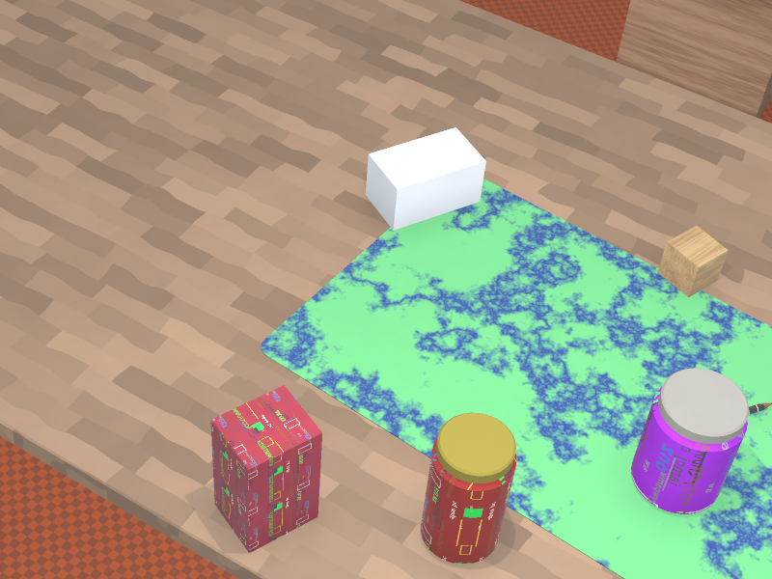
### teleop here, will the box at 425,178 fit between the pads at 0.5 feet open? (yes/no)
yes

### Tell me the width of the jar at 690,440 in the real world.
0.3 feet

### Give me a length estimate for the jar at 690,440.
0.5 feet

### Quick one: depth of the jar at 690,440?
3.9 feet

